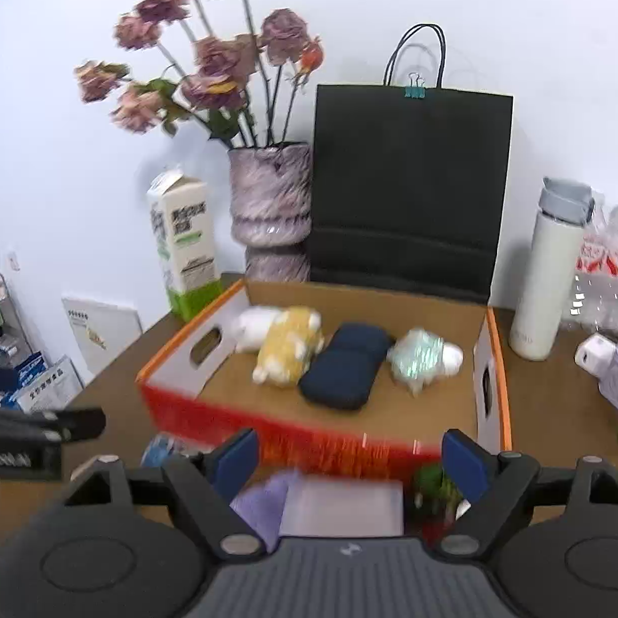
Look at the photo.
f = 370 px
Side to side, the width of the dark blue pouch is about 7cm.
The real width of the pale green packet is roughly 7cm.
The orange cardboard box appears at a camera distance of 28cm.
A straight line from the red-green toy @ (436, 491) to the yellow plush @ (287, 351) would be 21cm long.
